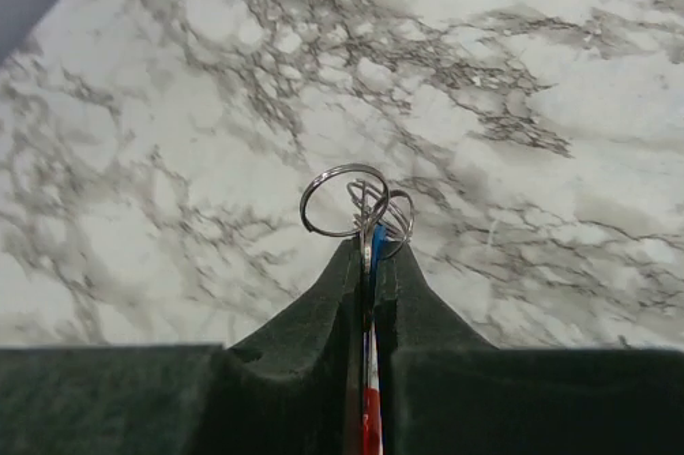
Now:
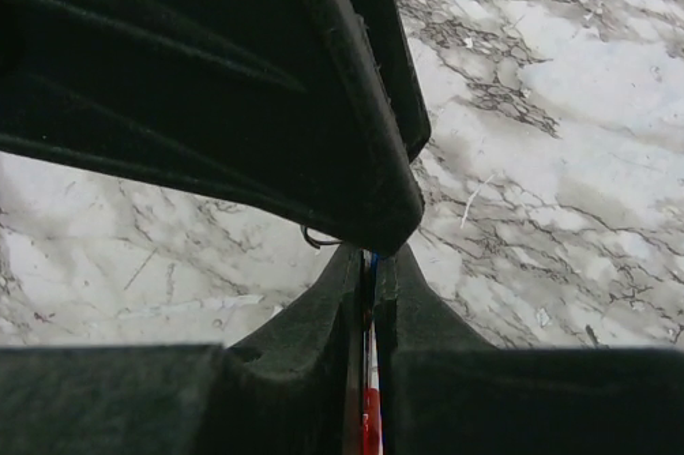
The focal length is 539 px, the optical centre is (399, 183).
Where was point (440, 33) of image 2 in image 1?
[450, 76]
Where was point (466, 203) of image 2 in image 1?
[489, 230]
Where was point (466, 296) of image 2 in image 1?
[498, 318]
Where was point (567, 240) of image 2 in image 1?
[590, 254]
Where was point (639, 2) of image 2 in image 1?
[636, 16]
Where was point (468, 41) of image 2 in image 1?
[476, 79]
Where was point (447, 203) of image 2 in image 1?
[471, 232]
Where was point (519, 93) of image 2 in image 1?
[529, 120]
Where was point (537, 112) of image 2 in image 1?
[548, 135]
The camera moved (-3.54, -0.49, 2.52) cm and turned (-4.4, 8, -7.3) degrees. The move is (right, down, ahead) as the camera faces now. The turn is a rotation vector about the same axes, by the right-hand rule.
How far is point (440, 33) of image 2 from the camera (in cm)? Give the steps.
In image 1: (450, 76)
Lens distortion: small
Without the rotation = (450, 76) rotated by (4.4, -8, 7.3) degrees = (391, 36)
Parallax in x = 391 - 440 = -49 px
Pixels from centre = 391 - 399 = -8 px
Depth = (focal length * move right - pixels from centre * move ahead) / parallax = (539 * (-3.54) - (-8) * 2.52) / (-49) = (-1908.06 - (-20.16)) / (-49) = -1887.9 / (-49) = 38.5 cm
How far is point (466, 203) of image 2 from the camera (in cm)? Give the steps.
In image 1: (489, 230)
Lens distortion: small
Without the rotation = (489, 230) rotated by (4.4, -8, 7.3) degrees = (409, 194)
Parallax in x = 409 - 466 = -57 px
Pixels from centre = 409 - 399 = 10 px
Depth = (focal length * move right - pixels from centre * move ahead) / parallax = (539 * (-3.54) - 10 * 2.52) / (-57) = (-1908.06 - 25.2) / (-57) = -1933.26 / (-57) = 33.9 cm
